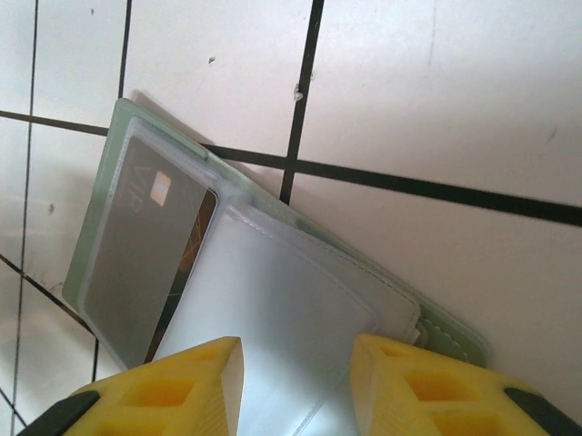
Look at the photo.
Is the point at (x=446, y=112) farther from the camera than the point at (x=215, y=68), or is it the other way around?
The point at (x=215, y=68)
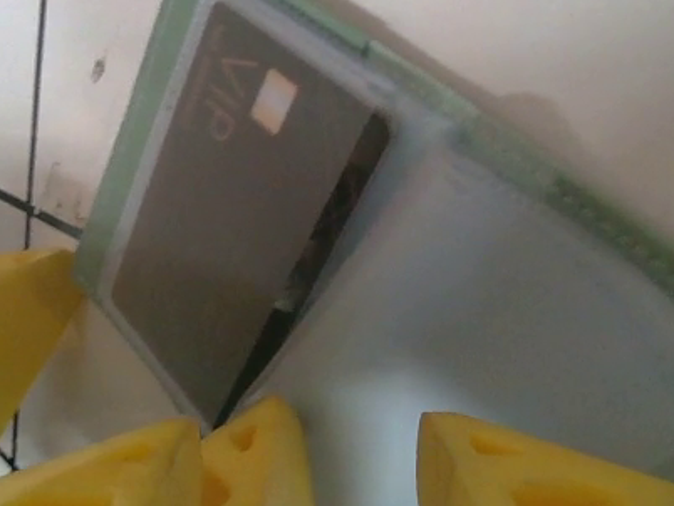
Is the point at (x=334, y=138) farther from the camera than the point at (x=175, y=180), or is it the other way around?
The point at (x=175, y=180)
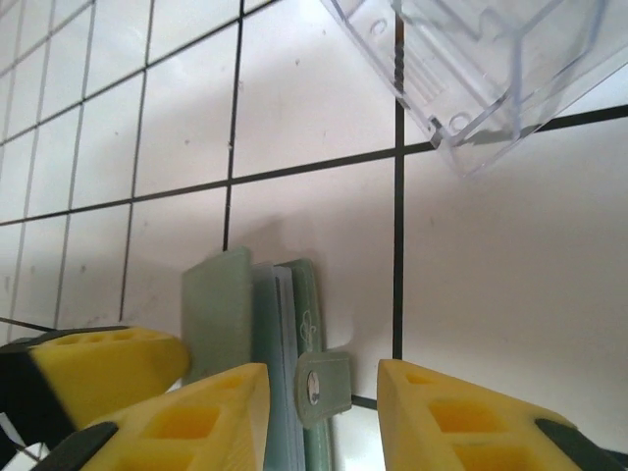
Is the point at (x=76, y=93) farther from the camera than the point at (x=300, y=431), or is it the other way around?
The point at (x=76, y=93)
